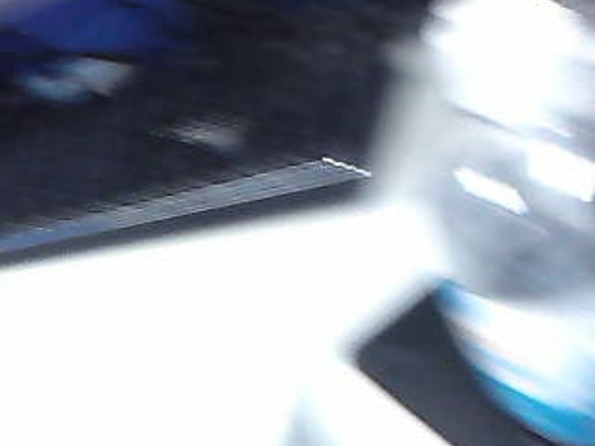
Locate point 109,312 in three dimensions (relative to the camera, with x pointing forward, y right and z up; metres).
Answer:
(0.425, -0.095, -0.045)

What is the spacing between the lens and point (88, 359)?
1.314 ft

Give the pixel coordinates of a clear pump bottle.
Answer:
(569, 262)

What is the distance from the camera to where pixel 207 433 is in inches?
12.98

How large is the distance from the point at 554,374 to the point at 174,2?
0.468 meters

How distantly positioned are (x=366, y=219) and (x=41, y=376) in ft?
0.565

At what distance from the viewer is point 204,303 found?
397mm

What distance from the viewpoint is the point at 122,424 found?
0.354 m

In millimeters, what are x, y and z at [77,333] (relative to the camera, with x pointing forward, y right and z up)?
(422, -110, -55)

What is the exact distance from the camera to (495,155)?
0.754 ft

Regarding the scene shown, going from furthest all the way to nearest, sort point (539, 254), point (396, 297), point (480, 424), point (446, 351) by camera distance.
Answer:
point (396, 297)
point (446, 351)
point (480, 424)
point (539, 254)

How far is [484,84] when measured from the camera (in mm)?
230

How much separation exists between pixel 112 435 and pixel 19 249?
0.674 ft

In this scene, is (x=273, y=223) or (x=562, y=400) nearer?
(x=562, y=400)

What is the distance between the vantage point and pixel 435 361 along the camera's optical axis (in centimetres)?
30.8

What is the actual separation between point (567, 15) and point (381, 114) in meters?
0.114

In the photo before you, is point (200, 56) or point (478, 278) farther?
point (200, 56)

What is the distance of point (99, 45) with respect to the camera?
663 mm
